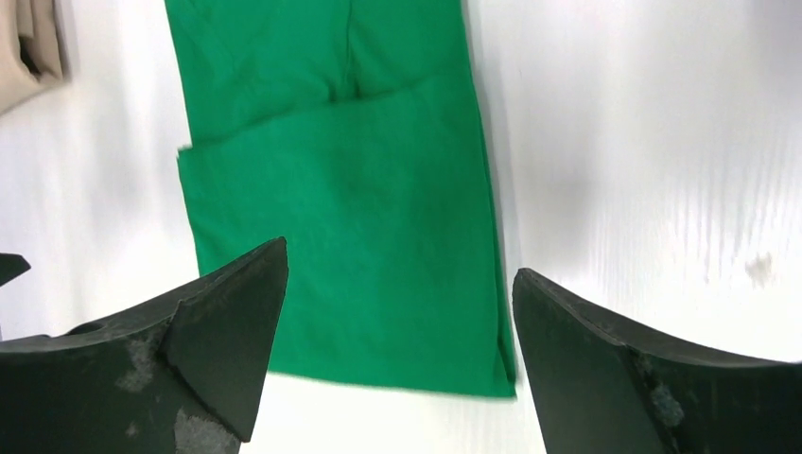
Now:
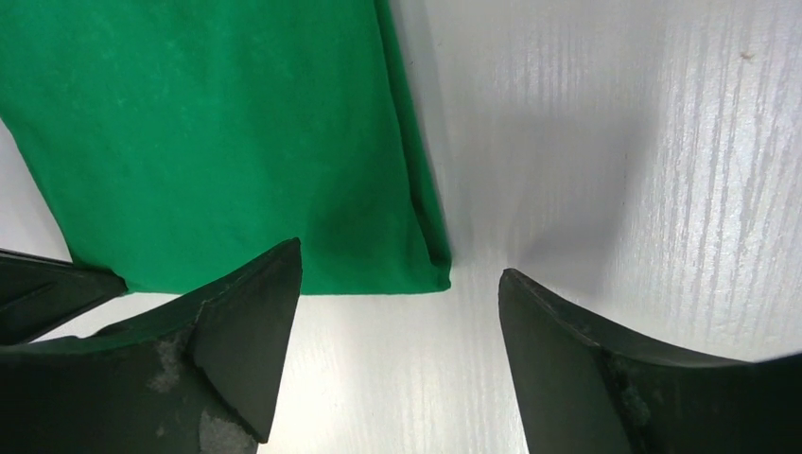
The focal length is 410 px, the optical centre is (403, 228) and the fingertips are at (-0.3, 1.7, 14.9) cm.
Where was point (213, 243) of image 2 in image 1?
[346, 348]
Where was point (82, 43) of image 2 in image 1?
[278, 201]
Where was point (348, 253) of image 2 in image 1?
[454, 368]
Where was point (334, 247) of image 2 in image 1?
[441, 360]
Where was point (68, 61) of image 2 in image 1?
[262, 208]
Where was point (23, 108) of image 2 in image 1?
[213, 229]
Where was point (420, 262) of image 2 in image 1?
[500, 377]
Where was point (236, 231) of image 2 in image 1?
[369, 342]
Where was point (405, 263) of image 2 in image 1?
[490, 376]
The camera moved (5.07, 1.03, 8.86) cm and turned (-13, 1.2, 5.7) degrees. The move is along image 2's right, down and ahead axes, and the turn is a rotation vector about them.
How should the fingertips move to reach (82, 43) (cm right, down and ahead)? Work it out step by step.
Match in image 1: (278, 201)
Lens distortion: small
With the camera's turn undone = (278, 201) rotated by (13, -1.2, -5.7) degrees = (257, 118)
Shift in x = 257 − 82 = 175 px
Pixels from centre = 257 − 403 = -146 px
Depth = (focal length × move right − pixels from centre × move ahead) / shift = (410 × 5.07 − (-146) × 8.86) / 175 = (2078.7 − (-1293.56)) / 175 = 3372.26 / 175 = 19.3 cm
Right of the camera ≈ -15.3 cm
Down from the camera ≈ -8.8 cm
Offset = (right, down, depth) − fingertips = (-15.3, -8.8, 19.3) − (-0.3, 1.7, 14.9) = (-15.0, -10.5, 4.4) cm
Between the fingers? no
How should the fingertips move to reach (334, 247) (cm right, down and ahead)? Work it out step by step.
Match in image 1: (441, 360)
Lens distortion: small
With the camera's turn undone = (441, 360) rotated by (13, -1.2, -5.7) degrees = (439, 259)
Shift in x = 439 − 334 = 105 px
Pixels from centre = 439 − 403 = 36 px
Depth = (focal length × move right − pixels from centre × move ahead) / shift = (410 × 5.07 − 36 × 8.86) / 105 = (2078.7 − 318.96) / 105 = 1759.74 / 105 = 16.8 cm
Right of the camera = (x − centre x) × depth / focal length = (334 − 403) × 16.8 / 410 = -2.8 cm
Down from the camera = (y − centre y) × depth / focal length = (247 − 228) × 16.8 / 410 = 0.8 cm
Offset = (right, down, depth) − fingertips = (-2.8, 0.8, 16.8) − (-0.3, 1.7, 14.9) = (-2.5, -0.9, 1.9) cm
Between the fingers? no
